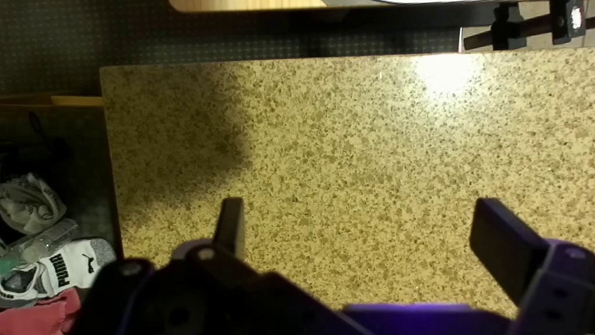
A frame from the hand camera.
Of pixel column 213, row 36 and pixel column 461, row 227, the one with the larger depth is pixel column 213, row 36.
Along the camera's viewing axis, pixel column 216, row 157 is forty-six centimetres out.
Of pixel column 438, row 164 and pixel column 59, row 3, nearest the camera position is pixel column 438, row 164.
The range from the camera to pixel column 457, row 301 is fifty centimetres.
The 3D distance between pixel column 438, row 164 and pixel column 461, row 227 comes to eight centimetres.
